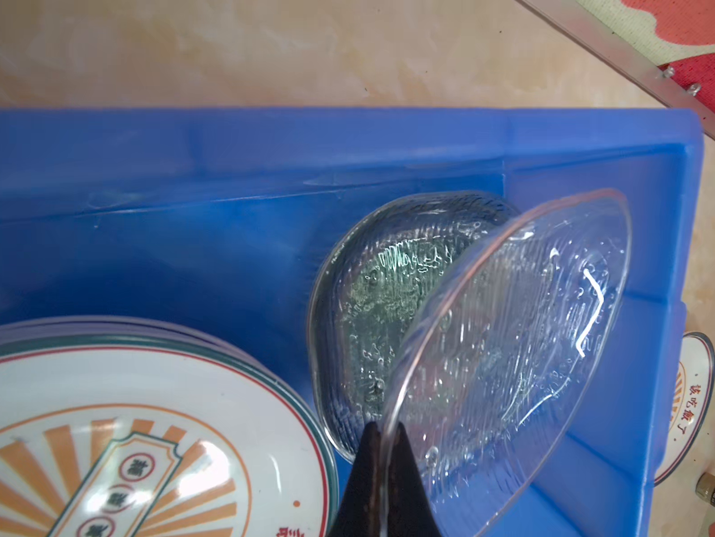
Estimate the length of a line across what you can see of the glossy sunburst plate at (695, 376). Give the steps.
Actual size ≈ 16.6 cm
Edges: (677, 466), (703, 333)
Size in the image = sqrt((703 - 677)^2 + (466 - 333)^2) = 136 px
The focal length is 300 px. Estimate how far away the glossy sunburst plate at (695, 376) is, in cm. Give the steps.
Distance from the camera = focal length * actual size / size in the image = 300 * 16.6 / 136 = 36.6 cm
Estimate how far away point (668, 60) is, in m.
0.281
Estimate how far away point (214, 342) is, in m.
0.121
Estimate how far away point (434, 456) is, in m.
0.132
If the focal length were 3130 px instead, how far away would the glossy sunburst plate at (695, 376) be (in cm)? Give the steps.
Distance from the camera = focal length * actual size / size in the image = 3130 * 16.6 / 136 = 382.0 cm
